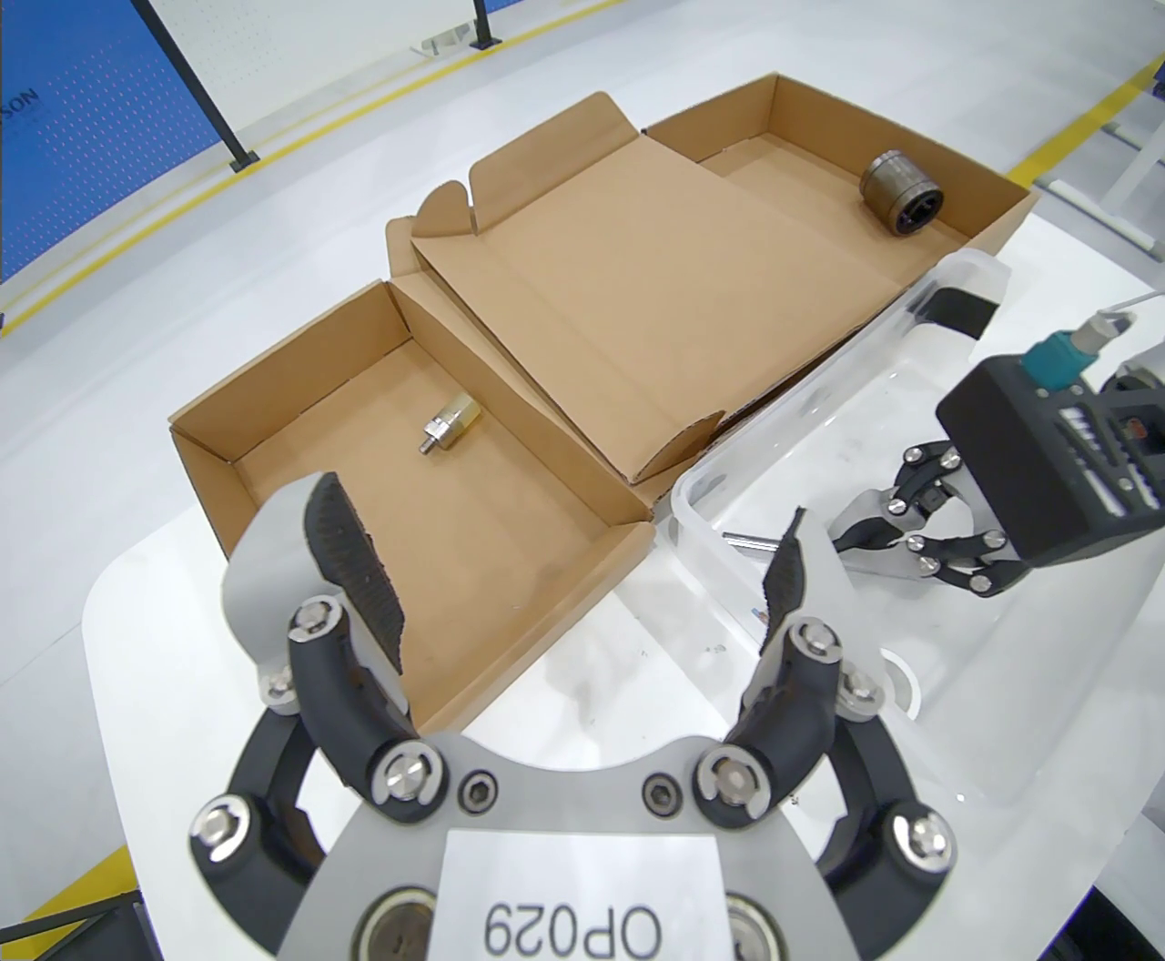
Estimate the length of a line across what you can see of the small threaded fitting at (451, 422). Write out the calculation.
Real size ~ 6.1 cm
Endpoints: (421, 453), (474, 400)
Size in the image = sqrt((474 - 421)**2 + (453 - 400)**2) = 75 px
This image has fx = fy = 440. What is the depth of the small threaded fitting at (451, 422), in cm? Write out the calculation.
Depth = focal length * real size / size in the image = 440 * 6.1 / 75 = 35.8 cm
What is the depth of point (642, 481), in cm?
26.3
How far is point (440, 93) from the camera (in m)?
2.084
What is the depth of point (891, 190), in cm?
40.6
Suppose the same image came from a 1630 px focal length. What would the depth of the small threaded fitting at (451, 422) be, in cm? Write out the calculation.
Depth = focal length * real size / size in the image = 1630 * 6.1 / 75 = 132.6 cm
